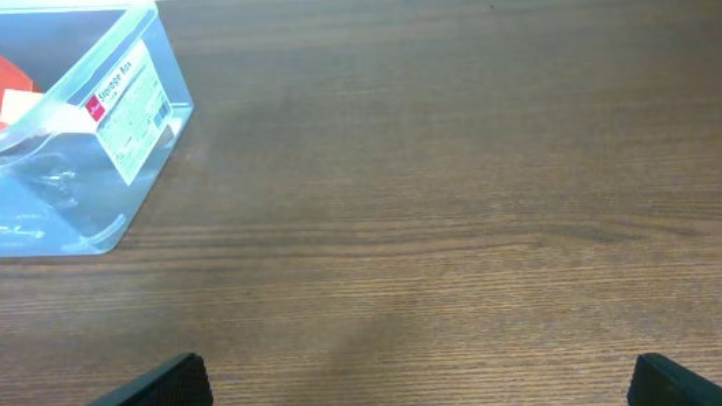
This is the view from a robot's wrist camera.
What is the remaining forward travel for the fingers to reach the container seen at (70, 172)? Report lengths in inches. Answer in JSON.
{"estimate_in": 6.1}

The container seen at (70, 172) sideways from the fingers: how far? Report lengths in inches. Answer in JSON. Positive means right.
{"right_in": -7.4}

